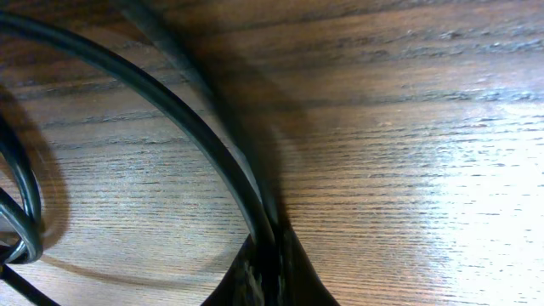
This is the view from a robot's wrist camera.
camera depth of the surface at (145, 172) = 0.099 metres
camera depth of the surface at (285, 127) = 0.078 metres
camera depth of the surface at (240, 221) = 0.100 metres
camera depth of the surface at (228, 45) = 0.071 metres
